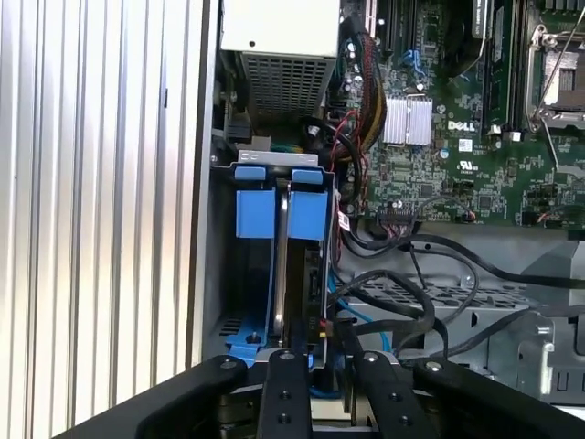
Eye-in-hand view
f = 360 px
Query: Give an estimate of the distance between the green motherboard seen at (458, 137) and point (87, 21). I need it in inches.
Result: Approximately 14.6 inches.
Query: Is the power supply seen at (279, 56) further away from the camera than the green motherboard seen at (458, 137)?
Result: No
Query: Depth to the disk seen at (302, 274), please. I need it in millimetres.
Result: The camera is 206 millimetres from the disk seen at (302, 274).
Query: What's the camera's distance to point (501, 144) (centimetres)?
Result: 34.2 centimetres.
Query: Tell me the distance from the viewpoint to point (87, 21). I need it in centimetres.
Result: It's roughly 34.3 centimetres from the lens.
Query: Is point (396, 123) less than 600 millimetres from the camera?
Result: Yes
